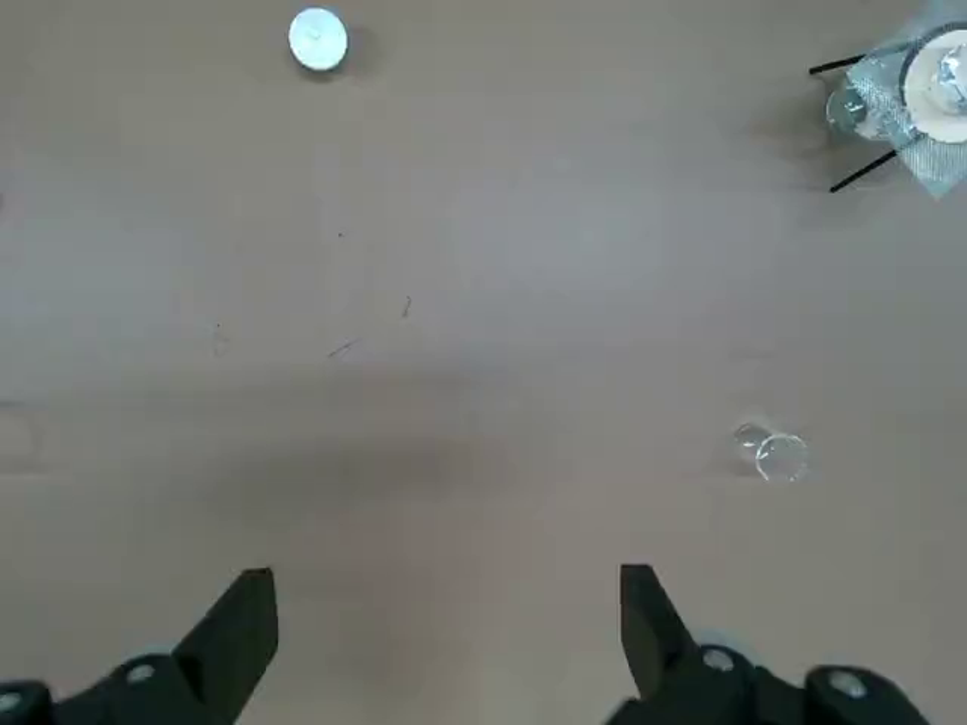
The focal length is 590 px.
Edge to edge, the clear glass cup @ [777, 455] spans seven centimetres.
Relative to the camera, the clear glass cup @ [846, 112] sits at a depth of fifty-six centimetres.
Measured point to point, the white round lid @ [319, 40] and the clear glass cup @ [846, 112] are fifty centimetres apart.
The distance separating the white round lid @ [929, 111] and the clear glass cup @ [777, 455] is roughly thirty-four centimetres.
